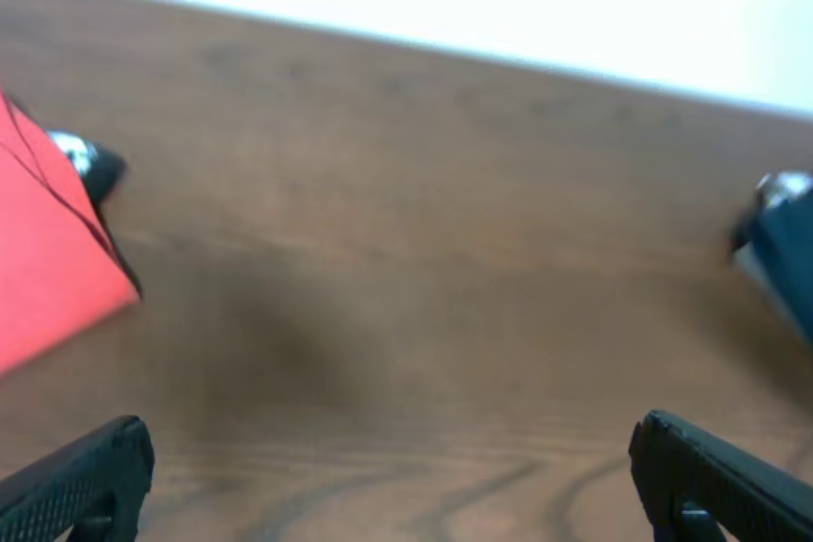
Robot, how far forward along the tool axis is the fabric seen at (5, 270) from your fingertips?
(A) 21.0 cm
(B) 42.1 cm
(A) 21.0 cm
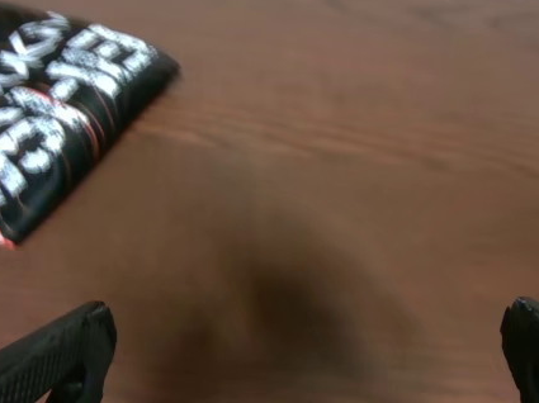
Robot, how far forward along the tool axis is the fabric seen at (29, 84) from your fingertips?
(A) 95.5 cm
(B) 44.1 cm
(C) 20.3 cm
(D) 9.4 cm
(C) 20.3 cm
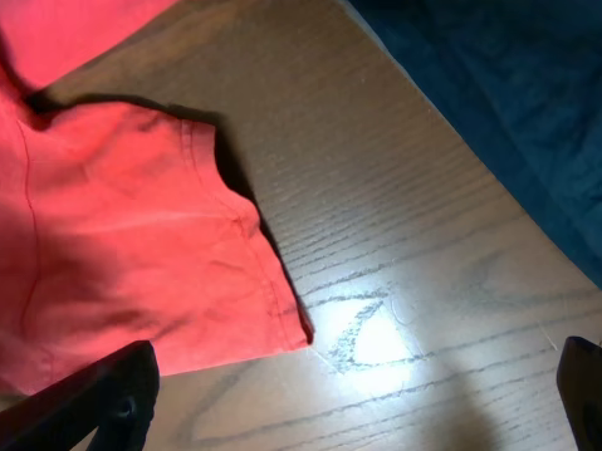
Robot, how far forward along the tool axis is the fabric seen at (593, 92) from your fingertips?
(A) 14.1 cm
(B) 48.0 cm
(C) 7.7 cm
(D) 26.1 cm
(A) 14.1 cm
